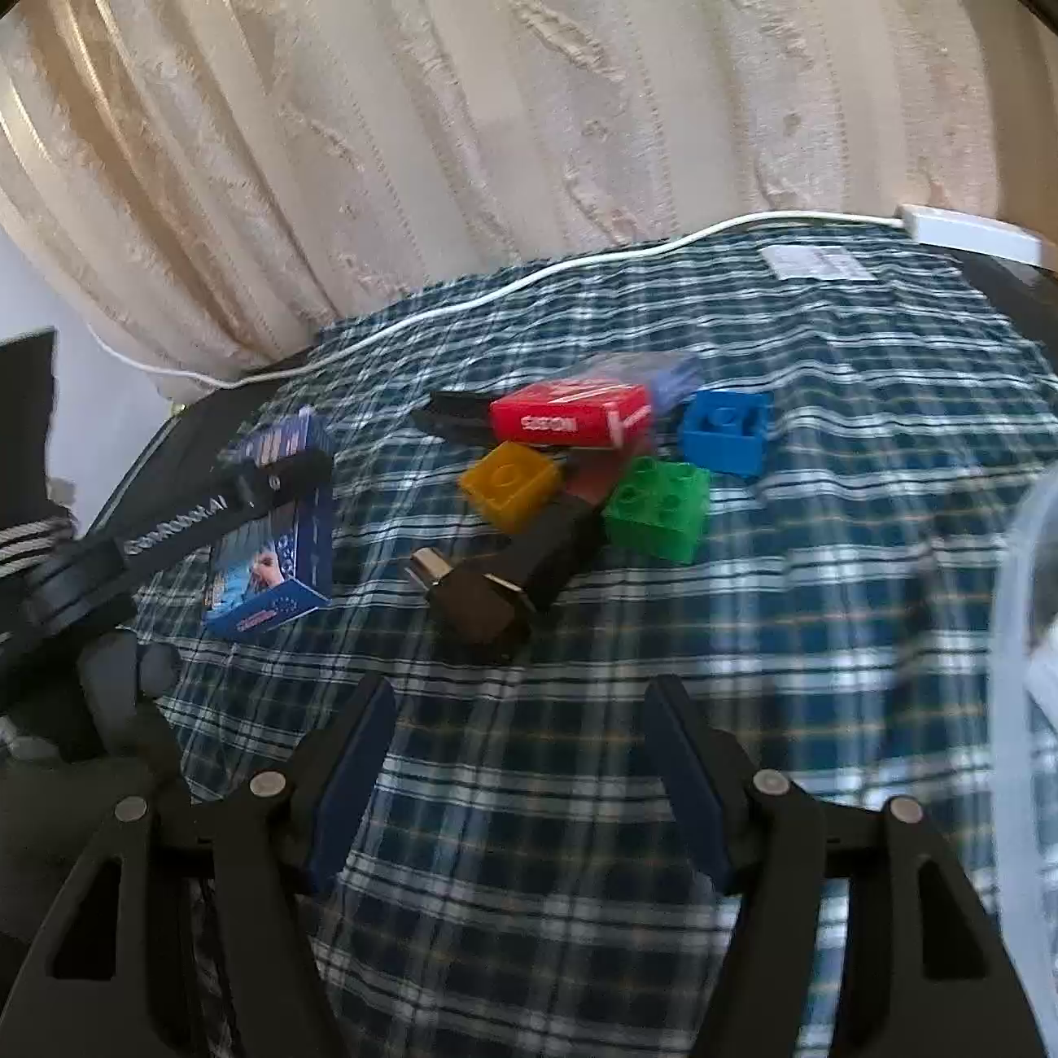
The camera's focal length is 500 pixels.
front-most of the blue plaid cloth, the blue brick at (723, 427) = the blue plaid cloth
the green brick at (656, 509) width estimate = 34 millimetres
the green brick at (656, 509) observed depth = 168 millimetres
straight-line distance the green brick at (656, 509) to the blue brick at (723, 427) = 50 millimetres
